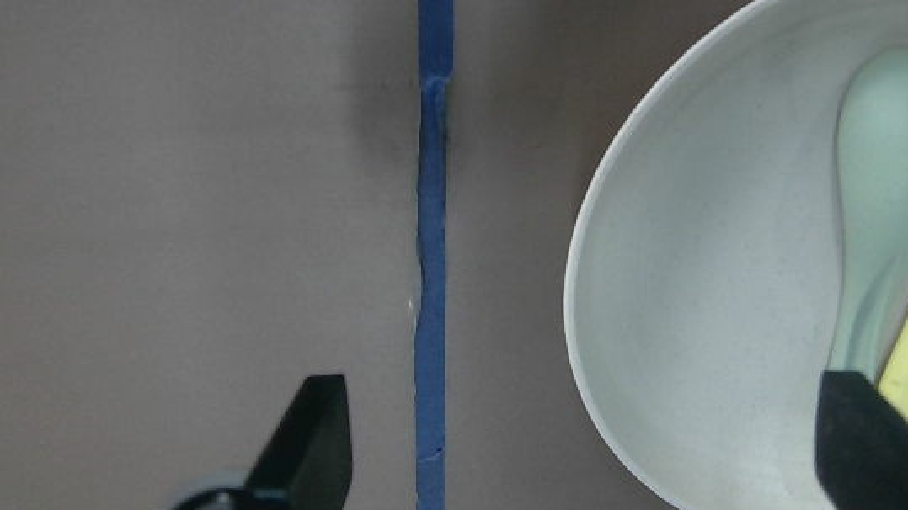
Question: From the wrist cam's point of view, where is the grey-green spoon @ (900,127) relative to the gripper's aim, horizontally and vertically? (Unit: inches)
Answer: right: 3.7 in, up: 1.7 in

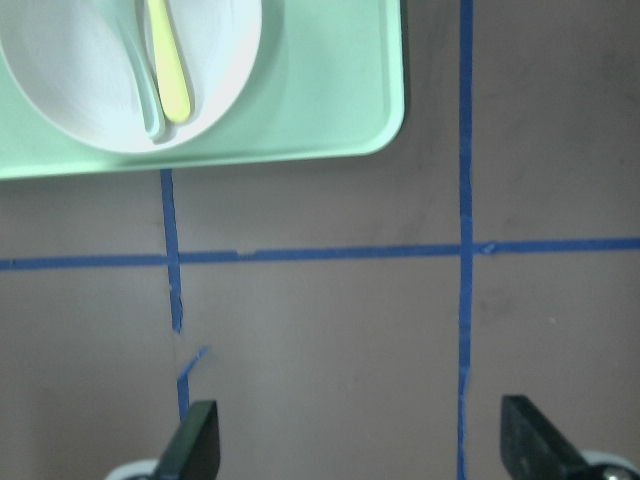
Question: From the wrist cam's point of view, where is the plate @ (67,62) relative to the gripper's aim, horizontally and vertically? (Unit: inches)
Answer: left: 8.4 in, up: 6.9 in

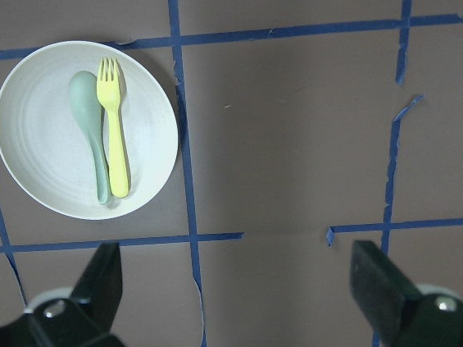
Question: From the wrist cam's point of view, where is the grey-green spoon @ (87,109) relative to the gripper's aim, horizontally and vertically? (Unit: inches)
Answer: left: 5.8 in, up: 1.4 in

